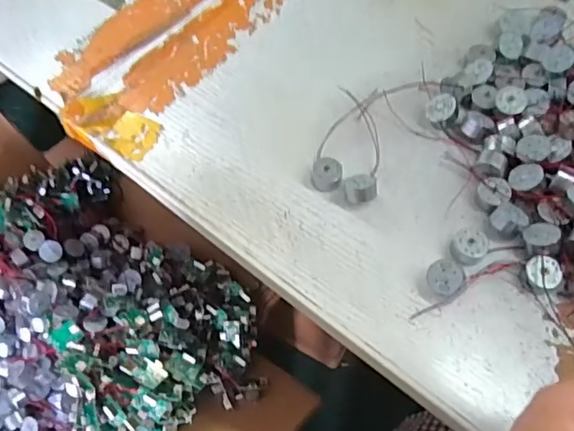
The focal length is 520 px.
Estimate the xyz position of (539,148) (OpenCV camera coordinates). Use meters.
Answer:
(0.186, -0.049, 0.388)

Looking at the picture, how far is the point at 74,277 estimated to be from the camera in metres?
0.568

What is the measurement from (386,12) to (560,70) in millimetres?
171

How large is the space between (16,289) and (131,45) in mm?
286

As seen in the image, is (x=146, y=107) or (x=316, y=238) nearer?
(x=316, y=238)

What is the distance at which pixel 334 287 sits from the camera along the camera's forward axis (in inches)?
14.24

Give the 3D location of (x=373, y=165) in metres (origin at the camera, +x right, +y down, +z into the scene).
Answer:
(0.067, -0.037, 0.405)

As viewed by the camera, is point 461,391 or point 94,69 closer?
point 461,391

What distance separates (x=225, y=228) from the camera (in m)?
0.391

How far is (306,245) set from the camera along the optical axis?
1.251 feet

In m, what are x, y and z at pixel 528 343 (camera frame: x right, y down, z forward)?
(0.158, 0.084, 0.334)

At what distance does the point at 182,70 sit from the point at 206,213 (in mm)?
158

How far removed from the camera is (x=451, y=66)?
46.6cm

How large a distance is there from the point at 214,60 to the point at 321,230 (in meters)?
0.204

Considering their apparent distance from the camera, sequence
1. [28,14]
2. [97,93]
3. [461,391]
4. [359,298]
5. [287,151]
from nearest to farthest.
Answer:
[461,391], [359,298], [287,151], [97,93], [28,14]

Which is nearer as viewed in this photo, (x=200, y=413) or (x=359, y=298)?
(x=359, y=298)

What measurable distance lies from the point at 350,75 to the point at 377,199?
5.09 inches

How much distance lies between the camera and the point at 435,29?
1.634 feet

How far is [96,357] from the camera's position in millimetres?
489

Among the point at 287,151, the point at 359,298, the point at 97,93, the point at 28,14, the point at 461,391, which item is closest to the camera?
the point at 461,391

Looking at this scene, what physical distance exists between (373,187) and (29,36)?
363mm

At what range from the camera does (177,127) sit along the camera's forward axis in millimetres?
447

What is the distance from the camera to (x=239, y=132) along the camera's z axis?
1.443 feet
